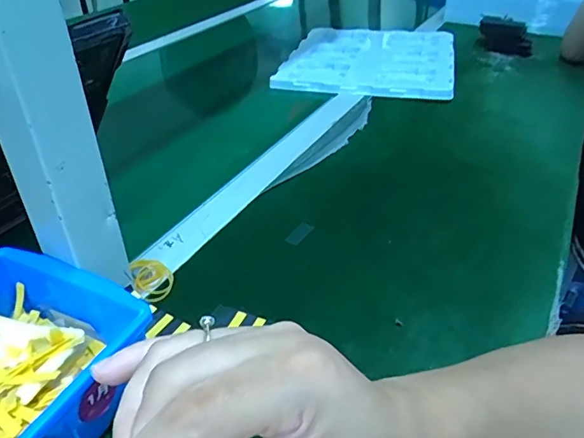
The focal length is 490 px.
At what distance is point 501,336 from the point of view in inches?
14.82

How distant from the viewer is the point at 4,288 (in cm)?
34.8

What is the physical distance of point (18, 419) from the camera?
0.285 meters

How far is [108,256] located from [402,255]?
256 millimetres

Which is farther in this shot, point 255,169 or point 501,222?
point 255,169

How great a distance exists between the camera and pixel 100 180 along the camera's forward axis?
0.324 metres

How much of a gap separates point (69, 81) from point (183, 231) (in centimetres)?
21.4

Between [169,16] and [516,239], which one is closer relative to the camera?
[516,239]

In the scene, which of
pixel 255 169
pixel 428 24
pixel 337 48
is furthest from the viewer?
pixel 428 24

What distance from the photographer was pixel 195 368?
0.533ft

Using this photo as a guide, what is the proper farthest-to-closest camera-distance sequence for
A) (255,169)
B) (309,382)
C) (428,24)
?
(428,24), (255,169), (309,382)

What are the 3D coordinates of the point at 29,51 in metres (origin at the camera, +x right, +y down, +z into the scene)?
(-0.137, -0.088, 0.255)

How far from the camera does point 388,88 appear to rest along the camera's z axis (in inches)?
30.39

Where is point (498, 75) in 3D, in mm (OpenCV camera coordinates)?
(352, -245, 833)

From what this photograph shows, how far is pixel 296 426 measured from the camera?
152mm

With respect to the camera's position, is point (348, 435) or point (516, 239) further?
point (516, 239)

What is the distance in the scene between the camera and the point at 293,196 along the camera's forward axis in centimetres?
52.7

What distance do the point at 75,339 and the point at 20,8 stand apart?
0.669 ft

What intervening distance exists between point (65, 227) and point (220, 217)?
0.654 feet

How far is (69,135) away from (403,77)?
62.2 cm

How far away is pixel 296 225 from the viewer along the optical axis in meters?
0.498

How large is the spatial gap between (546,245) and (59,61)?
43.7 centimetres

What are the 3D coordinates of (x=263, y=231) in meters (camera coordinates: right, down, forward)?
(-0.028, 0.012, 0.477)
